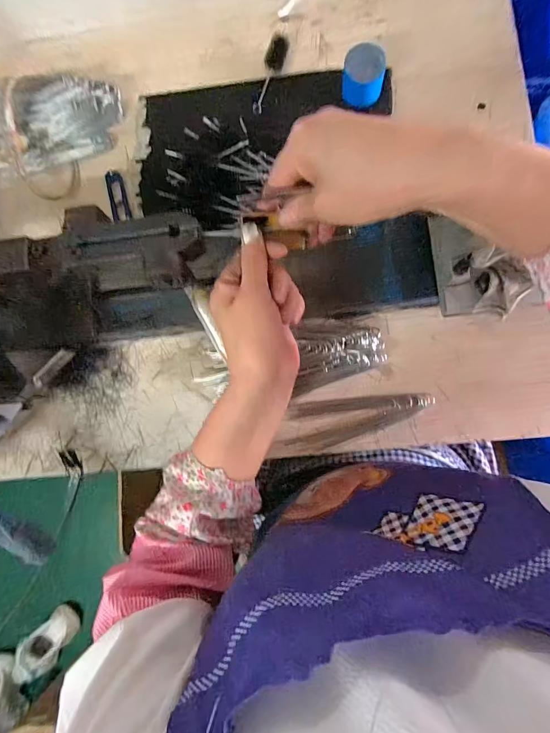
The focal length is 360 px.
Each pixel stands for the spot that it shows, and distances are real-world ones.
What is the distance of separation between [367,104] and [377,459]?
1.392 feet

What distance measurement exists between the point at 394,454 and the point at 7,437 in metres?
0.482

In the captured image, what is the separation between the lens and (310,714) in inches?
5.92

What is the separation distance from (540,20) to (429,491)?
1.334 m

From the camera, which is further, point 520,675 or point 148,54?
point 148,54

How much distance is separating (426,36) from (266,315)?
46.7 centimetres

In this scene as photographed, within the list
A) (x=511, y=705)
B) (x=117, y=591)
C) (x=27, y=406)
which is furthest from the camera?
(x=27, y=406)

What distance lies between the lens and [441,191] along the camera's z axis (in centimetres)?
19.5

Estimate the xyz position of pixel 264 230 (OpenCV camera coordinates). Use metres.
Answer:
(-0.008, -0.111, 0.288)

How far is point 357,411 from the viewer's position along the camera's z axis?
418 millimetres

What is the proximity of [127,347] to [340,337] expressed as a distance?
10.42 inches

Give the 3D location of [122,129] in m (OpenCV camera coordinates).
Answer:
(-0.201, -0.313, 0.467)

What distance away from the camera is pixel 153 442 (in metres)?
0.438

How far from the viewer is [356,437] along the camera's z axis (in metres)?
0.418

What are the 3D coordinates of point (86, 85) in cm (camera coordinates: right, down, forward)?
(-23.7, -35.4, 44.6)

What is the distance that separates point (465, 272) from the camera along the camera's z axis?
31.9 centimetres

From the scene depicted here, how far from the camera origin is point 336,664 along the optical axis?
16.0 cm

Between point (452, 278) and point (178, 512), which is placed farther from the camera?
point (452, 278)

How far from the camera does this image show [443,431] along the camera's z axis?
0.410 metres

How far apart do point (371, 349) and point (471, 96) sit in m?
0.346

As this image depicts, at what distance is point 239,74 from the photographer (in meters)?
0.468

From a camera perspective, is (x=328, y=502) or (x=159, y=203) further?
(x=159, y=203)

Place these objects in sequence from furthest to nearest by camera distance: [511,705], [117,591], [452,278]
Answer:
1. [452,278]
2. [117,591]
3. [511,705]
